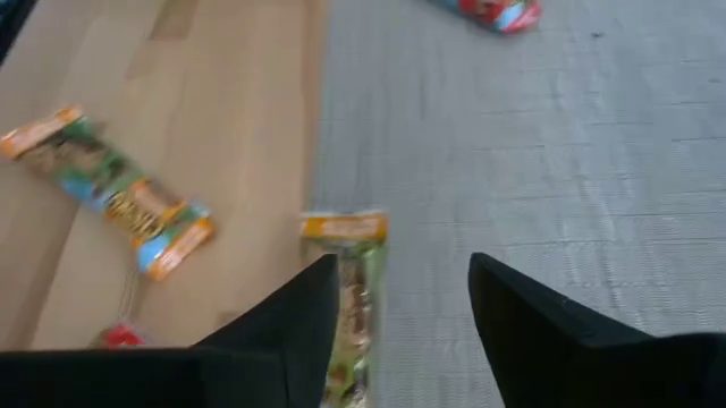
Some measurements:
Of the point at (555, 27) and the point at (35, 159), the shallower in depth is the point at (35, 159).
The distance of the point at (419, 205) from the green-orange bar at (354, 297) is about 60 mm.
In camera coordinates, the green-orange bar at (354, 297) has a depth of 161 mm.
